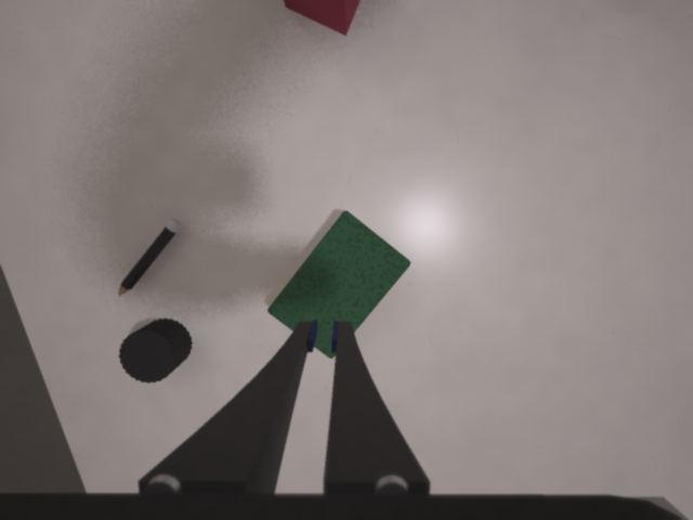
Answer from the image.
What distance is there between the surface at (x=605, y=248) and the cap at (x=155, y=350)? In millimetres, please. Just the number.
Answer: 396
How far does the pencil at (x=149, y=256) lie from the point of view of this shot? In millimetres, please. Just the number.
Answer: 280
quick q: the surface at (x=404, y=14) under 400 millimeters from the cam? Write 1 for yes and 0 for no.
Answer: 1
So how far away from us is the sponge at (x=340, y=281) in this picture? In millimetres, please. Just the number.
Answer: 262
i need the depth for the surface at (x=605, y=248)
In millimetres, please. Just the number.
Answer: 286
